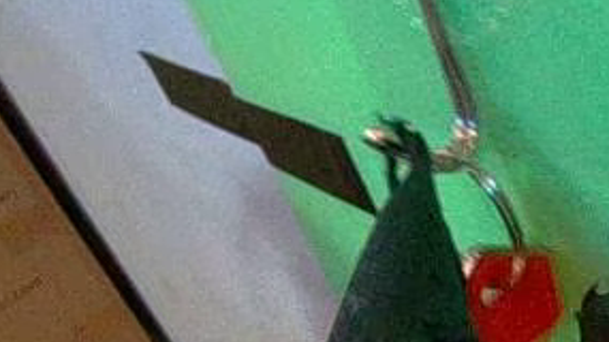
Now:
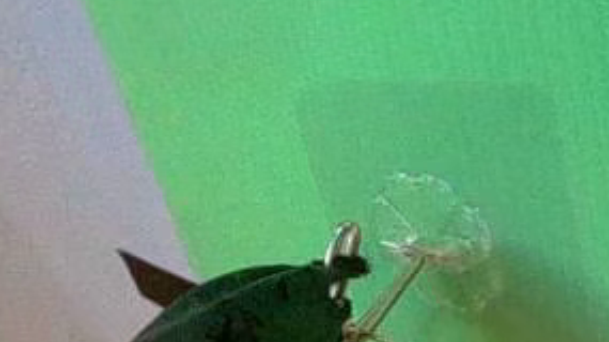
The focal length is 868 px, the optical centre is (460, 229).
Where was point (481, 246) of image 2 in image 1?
moved
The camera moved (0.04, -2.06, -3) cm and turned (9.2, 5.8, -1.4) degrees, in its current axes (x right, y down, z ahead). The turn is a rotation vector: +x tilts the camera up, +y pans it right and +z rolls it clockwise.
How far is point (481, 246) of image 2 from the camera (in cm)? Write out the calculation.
Match in image 1: it moved, so can't triangulate
Depth ≈ 12.7 cm
